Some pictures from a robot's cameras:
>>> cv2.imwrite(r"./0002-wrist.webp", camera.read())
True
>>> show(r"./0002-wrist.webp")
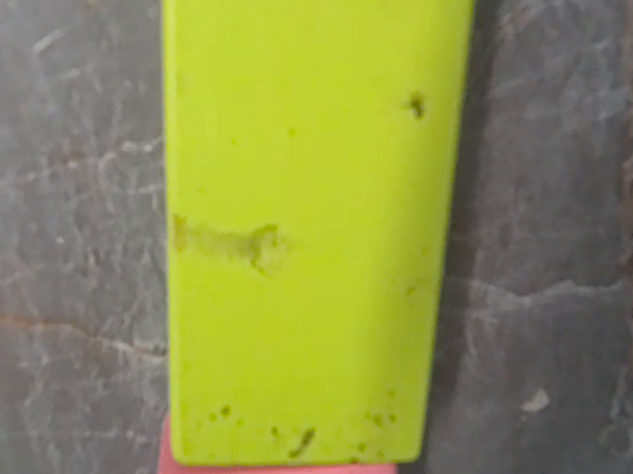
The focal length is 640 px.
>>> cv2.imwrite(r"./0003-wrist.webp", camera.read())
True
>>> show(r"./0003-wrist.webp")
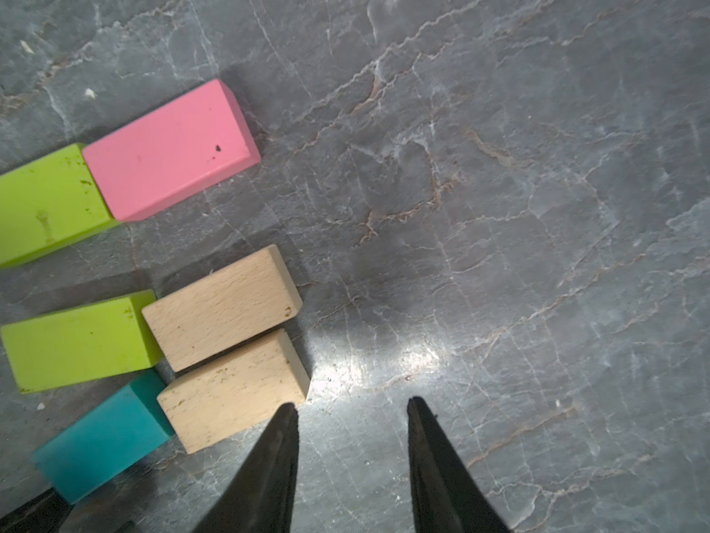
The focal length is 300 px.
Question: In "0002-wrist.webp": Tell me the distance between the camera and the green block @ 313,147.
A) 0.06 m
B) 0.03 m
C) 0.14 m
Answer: A

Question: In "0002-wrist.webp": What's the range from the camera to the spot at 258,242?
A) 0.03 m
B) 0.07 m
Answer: B

